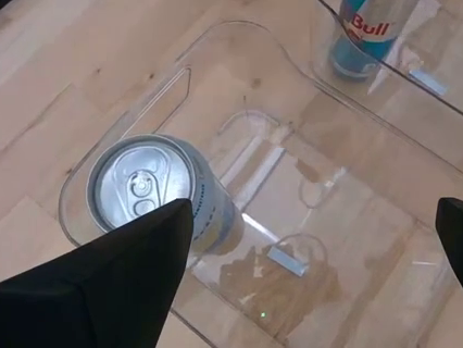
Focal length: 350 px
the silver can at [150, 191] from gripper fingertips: 104 mm
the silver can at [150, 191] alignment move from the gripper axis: 78 mm to the left / 23 mm down
